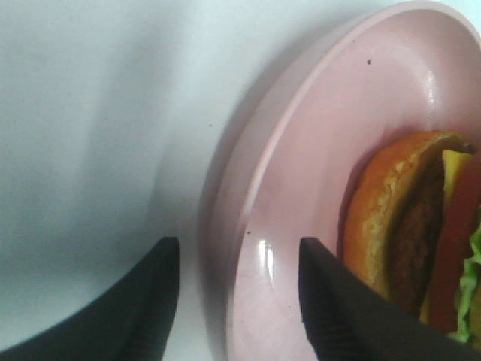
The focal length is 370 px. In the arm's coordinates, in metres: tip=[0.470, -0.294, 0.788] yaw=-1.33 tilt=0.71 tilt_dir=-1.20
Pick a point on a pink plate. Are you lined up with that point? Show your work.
Pink plate: pixel (301, 189)
Where the gripper would land if lowered vertically: (214, 247)
Gap right in the picture ≈ 0.054 m
Gap up in the picture ≈ 0.007 m
Picture right, in the arm's axes = (cos(yaw), sin(yaw)) = (cos(-1.33), sin(-1.33)) = (0.238, -0.971)
Picture up, in the arm's axes = (-sin(yaw), cos(yaw)) = (0.971, 0.238)
Move = gap right * picture right + gap up * picture up = 0.054 * (0.238, -0.971) + 0.007 * (0.971, 0.238) = (0.020, -0.051) m
Goal = tip + move = (0.470, -0.294) + (0.020, -0.051) = (0.490, -0.345) m
Distance to move = sqrt(0.020^2 + (-0.051)^2) = 0.055 m
Lined up (within 0.02 m)? 0.055 >= 0.02, so no
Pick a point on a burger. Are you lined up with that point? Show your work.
Burger: pixel (409, 241)
Where the gripper would land if lowered vertically: (214, 247)
Gap right in the picture ≈ 0.084 m
Gap up in the picture ≈ -0.013 m
Picture right, in the arm's axes = (cos(yaw), sin(yaw)) = (cos(-1.33), sin(-1.33)) = (0.238, -0.971)
Picture up, in the arm's axes = (-sin(yaw), cos(yaw)) = (0.971, 0.238)
Move = gap right * picture right + gap up * picture up = 0.084 * (0.238, -0.971) + (-0.013) * (0.971, 0.238) = (0.007, -0.085) m
Goal = tip + move = (0.470, -0.294) + (0.007, -0.085) = (0.477, -0.379) m
Distance to move = sqrt(0.007^2 + (-0.085)^2) = 0.085 m
Lined up (within 0.02 m)? 0.085 >= 0.02, so no
